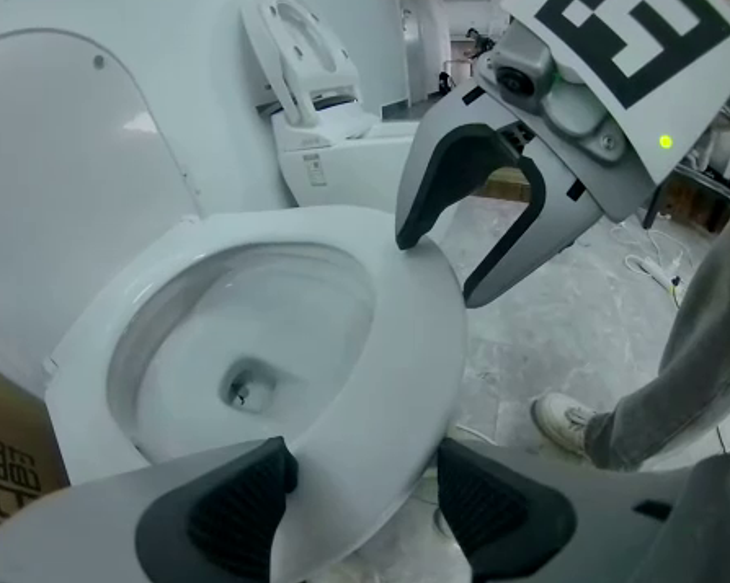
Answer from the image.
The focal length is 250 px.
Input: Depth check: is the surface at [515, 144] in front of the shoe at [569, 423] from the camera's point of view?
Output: Yep
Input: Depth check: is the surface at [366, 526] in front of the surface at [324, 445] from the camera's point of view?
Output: Yep
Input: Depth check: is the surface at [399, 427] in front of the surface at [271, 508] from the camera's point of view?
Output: Nope
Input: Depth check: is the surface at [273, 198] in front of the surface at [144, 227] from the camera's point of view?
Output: Nope
